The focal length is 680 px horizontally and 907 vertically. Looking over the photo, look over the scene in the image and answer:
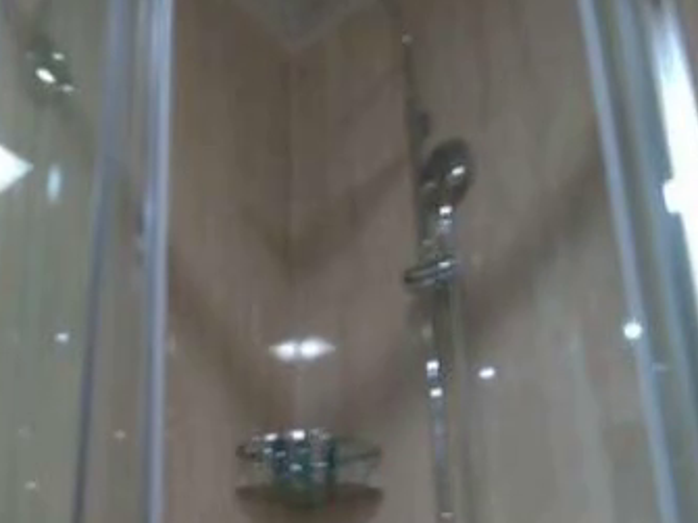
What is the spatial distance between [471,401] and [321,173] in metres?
0.626

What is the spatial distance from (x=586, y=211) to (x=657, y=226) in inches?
21.27

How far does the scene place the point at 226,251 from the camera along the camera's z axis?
1.511 metres

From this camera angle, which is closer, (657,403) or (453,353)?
(657,403)

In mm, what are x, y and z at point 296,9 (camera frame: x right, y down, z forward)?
(-143, -487, 1815)

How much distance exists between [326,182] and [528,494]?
779 millimetres

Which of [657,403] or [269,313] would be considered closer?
[657,403]

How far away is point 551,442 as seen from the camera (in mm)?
1261

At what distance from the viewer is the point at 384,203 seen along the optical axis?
161.5 centimetres

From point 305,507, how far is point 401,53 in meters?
0.840

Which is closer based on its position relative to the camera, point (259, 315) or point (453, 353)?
point (453, 353)

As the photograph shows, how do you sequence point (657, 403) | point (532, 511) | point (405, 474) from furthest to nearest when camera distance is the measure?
point (405, 474) > point (532, 511) > point (657, 403)

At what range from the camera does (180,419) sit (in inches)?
49.37

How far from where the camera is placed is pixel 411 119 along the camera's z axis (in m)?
1.617

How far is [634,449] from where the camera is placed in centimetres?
118.2

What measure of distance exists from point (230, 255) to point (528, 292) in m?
0.638

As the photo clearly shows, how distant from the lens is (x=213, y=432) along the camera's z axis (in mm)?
1344

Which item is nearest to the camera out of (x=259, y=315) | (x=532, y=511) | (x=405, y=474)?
(x=532, y=511)

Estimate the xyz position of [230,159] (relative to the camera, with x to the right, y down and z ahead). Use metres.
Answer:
(-0.285, -0.179, 1.607)

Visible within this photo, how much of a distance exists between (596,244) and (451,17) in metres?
0.563

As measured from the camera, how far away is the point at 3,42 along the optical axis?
1.068 metres

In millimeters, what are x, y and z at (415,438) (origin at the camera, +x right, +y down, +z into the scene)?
(134, 276, 1404)

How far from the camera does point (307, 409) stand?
1.577 m
